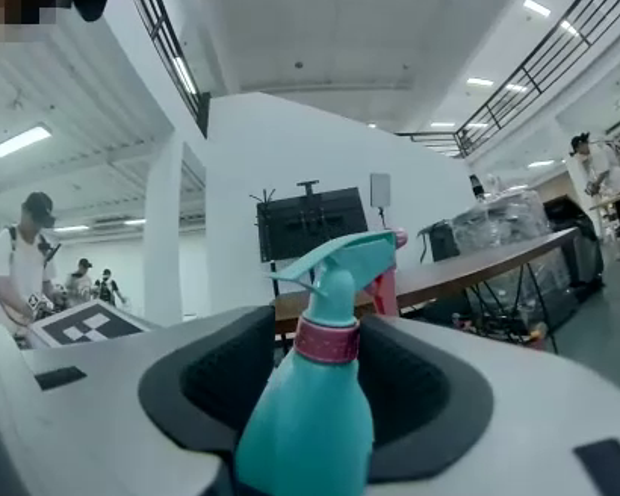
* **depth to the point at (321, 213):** 89 inches.
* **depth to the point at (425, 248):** 93 inches.
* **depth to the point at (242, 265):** 93 inches.
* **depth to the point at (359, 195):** 91 inches.
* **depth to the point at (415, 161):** 106 inches.
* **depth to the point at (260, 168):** 98 inches.
